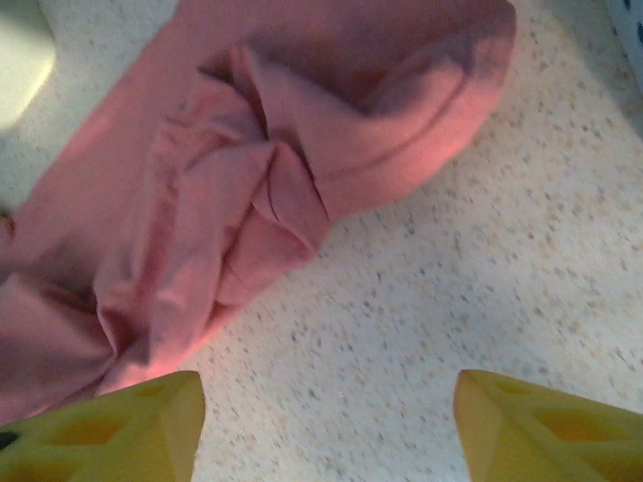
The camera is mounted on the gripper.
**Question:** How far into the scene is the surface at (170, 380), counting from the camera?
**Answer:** About 8.4 centimeters.

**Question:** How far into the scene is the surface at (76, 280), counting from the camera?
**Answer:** About 30.7 centimeters.

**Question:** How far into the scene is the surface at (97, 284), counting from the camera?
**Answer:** About 26.8 centimeters.

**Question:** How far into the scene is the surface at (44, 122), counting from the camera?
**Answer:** About 34.0 centimeters.

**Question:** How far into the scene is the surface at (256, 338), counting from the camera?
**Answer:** About 23.0 centimeters.

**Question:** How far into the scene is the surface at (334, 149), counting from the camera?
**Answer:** About 15.8 centimeters.

